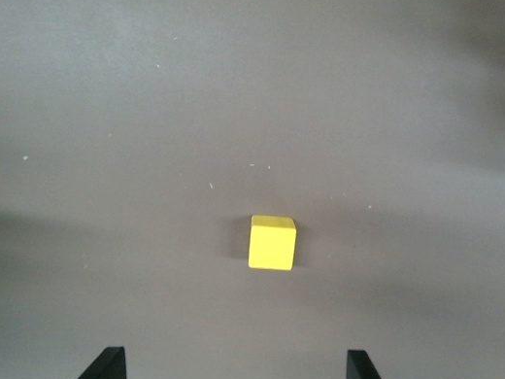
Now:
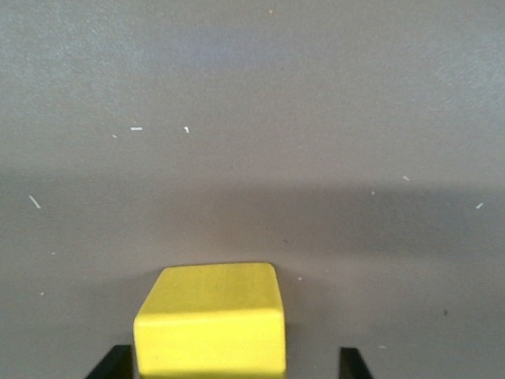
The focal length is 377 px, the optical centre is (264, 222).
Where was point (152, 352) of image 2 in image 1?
[256, 236]
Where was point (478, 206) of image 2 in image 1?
[370, 206]
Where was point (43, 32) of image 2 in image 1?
[226, 129]
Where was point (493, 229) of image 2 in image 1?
[375, 215]
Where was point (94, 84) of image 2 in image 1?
[240, 148]
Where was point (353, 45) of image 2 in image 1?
[330, 145]
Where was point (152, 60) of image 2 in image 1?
[261, 142]
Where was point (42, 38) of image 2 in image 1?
[225, 131]
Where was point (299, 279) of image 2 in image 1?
[301, 225]
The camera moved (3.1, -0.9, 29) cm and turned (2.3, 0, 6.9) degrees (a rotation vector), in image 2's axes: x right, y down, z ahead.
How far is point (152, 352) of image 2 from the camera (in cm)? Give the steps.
Match in image 1: (256, 236)
Lens distortion: small
With the camera's turn undone = (256, 236) rotated by (-2.3, 0, -6.9) degrees = (259, 252)
Shift in x = 259 - 152 = 107 px
Pixels from centre = 259 - 264 = -5 px
Depth = (focal length * move right - pixels from centre * move ahead) / shift = (377 * 3.1 - (-5) * 29) / 107 = (1168.7 - (-145)) / 107 = 1313.7 / 107 = 12.3 cm
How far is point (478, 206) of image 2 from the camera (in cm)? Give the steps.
Match in image 1: (370, 206)
Lens distortion: small
With the camera's turn undone = (370, 206) rotated by (-2.3, 0, -6.9) degrees = (368, 209)
Shift in x = 368 - 478 = -110 px
Pixels from centre = 368 - 264 = 104 px
Depth = (focal length * move right - pixels from centre * move ahead) / shift = (377 * 3.1 - 104 * 29) / (-110) = (1168.7 - 3016) / (-110) = -1847.3 / (-110) = 16.8 cm
